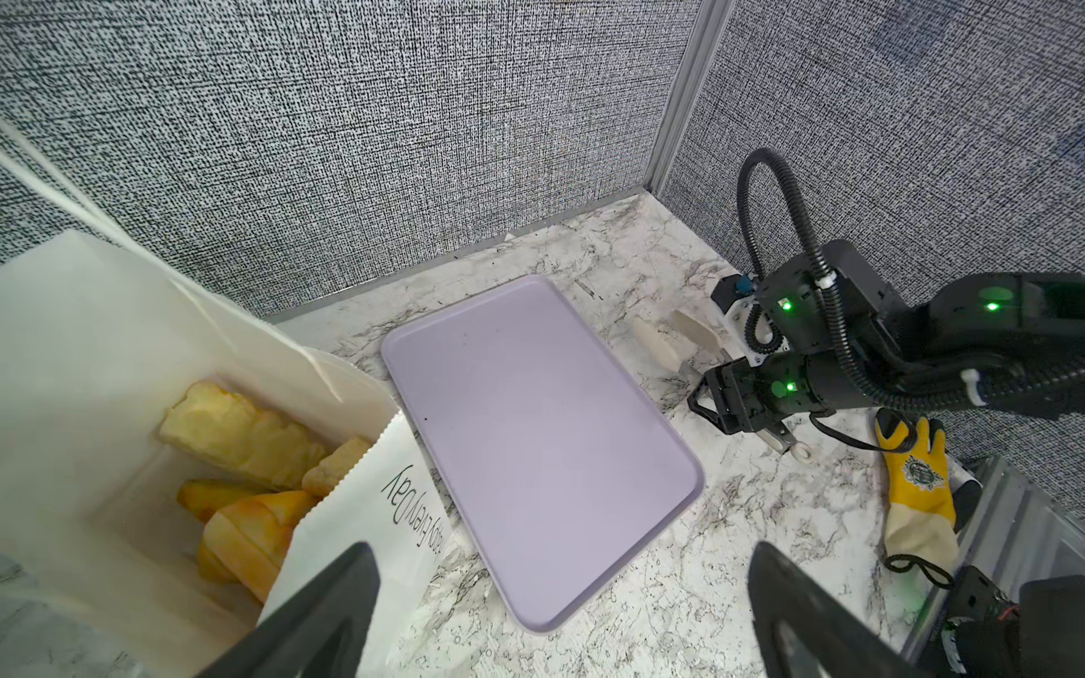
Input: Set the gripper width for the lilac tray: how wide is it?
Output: I'd put it at 10.6in.
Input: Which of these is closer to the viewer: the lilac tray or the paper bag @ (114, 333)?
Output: Looks like the paper bag.
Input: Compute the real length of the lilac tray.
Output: It comes to about 15.0in.
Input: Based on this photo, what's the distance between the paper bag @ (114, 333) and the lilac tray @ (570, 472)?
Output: Around 15.1in.
